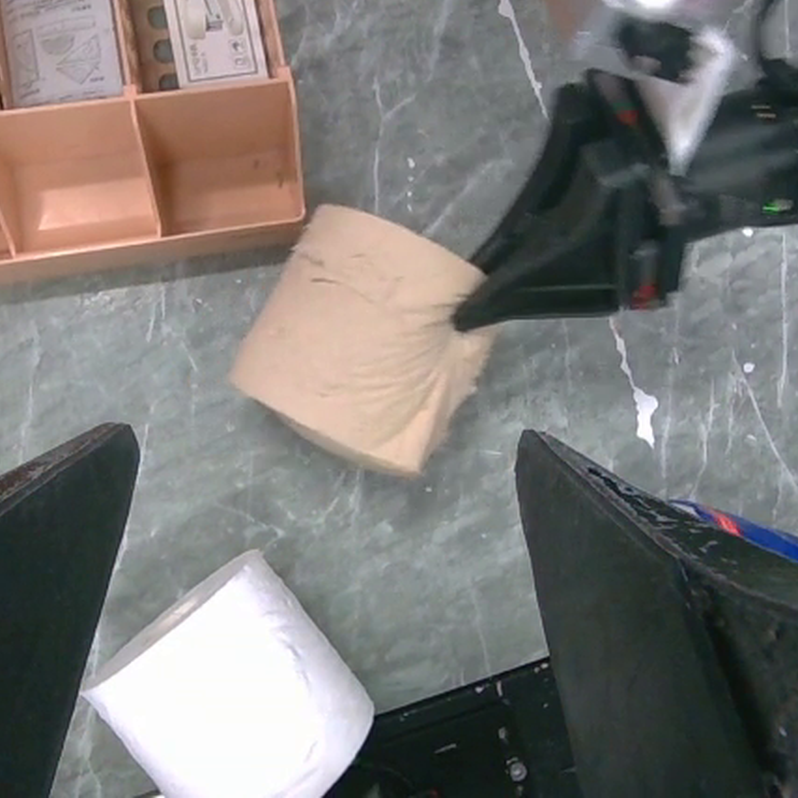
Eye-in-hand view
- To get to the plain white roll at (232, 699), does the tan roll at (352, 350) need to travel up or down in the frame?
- Down.
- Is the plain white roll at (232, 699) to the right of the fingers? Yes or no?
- No.
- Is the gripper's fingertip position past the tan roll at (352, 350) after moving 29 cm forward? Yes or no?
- Yes.
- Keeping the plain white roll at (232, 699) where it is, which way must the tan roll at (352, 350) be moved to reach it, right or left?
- Left.
